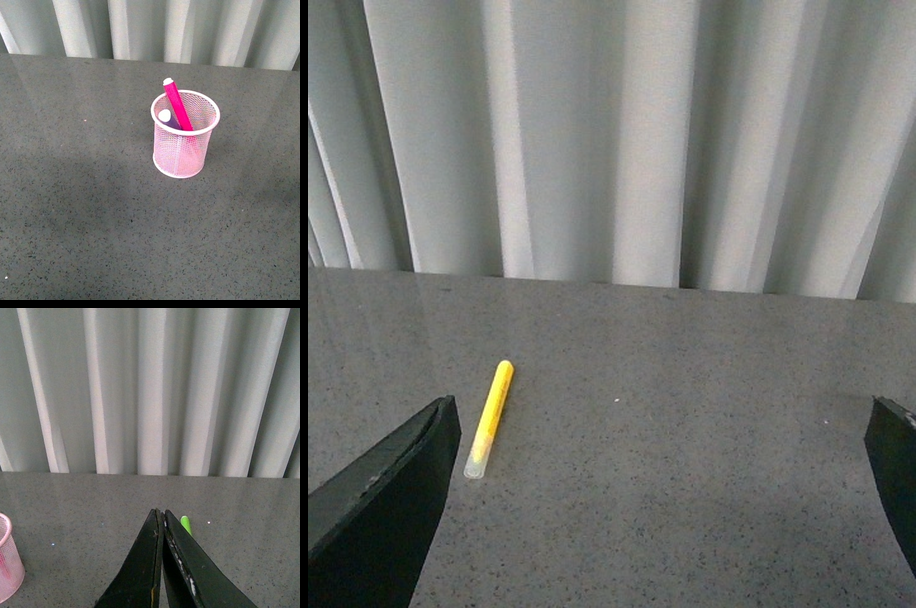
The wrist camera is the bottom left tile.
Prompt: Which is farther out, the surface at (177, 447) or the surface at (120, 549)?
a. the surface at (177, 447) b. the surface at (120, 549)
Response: a.

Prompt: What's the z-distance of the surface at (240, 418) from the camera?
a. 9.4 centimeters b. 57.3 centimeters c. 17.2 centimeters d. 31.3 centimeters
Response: b.

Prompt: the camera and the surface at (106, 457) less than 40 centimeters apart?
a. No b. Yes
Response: a.

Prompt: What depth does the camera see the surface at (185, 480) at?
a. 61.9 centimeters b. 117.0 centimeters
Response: a.

